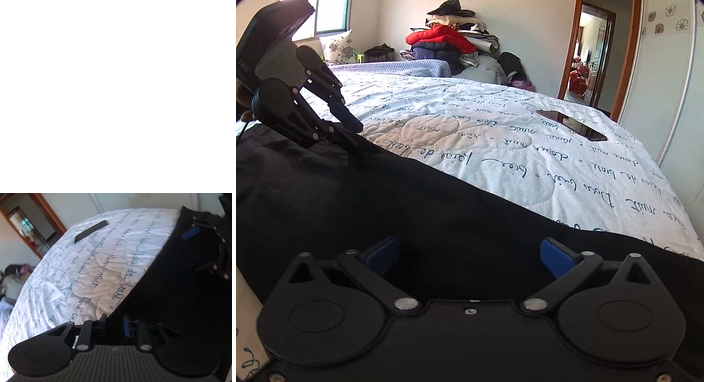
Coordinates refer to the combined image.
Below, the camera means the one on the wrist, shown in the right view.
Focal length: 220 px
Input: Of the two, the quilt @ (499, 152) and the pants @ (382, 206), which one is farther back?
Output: the quilt
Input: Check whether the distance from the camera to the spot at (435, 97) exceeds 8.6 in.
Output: yes
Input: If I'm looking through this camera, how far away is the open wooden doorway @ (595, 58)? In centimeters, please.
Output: 309.8 cm
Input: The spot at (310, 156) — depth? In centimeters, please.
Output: 20.4 cm
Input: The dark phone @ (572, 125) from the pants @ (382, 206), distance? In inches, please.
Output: 15.3 in
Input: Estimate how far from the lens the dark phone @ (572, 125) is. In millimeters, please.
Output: 394 mm
